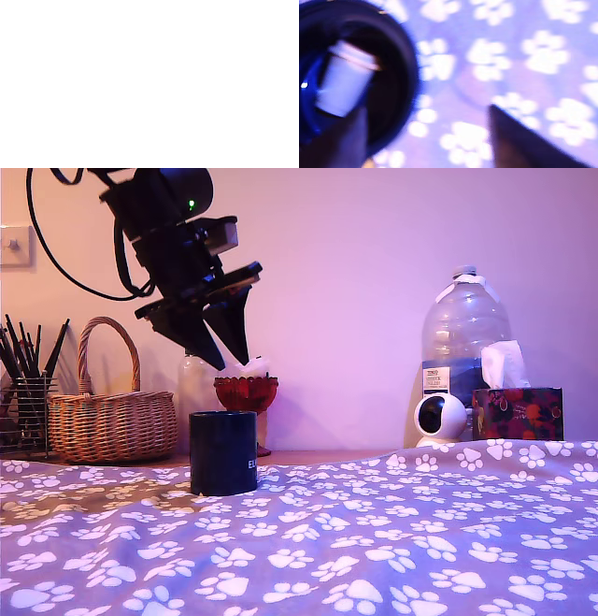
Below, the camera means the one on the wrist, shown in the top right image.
Q: For this image, determine the depth of the pale coffee capsule seen at column 342, row 76. A rough figure will do. Say it as you would aloud.
A: Two hundred thirteen millimetres.
Q: How far does the pale coffee capsule seen at column 342, row 76 extend at its longest? A rough figure will do. Say it as you would aloud.
A: Thirty-nine millimetres.
Q: From this photo, how wide is the pale coffee capsule seen at column 342, row 76? A rough figure will do. Say it as you would aloud.
A: Twenty-five millimetres.
Q: distance from camera to the coffee cup seen at column 405, row 66? A rough figure will do. Say it as you would aloud.
A: One hundred eighty-seven millimetres.
